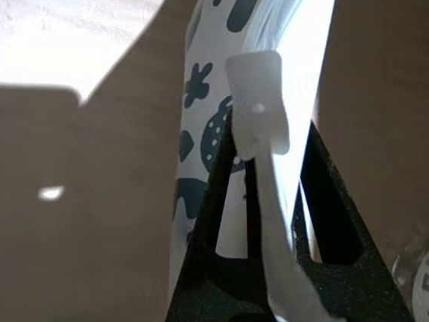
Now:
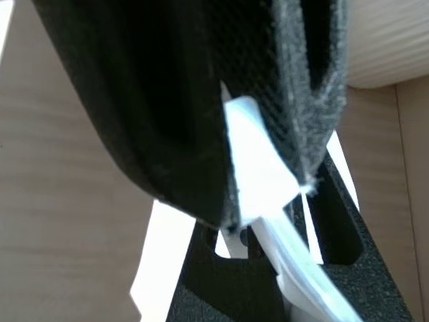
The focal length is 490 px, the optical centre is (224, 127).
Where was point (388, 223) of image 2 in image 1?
out of view
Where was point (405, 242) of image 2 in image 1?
out of view
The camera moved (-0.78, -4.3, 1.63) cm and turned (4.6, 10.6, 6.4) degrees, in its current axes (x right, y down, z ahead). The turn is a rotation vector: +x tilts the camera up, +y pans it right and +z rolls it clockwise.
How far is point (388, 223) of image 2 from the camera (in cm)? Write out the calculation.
Match in image 1: out of view, so can't triangulate
Depth by eye ≈ 31.7 cm
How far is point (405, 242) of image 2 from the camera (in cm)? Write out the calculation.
Match in image 1: out of view, so can't triangulate
Depth by eye ≈ 31.8 cm
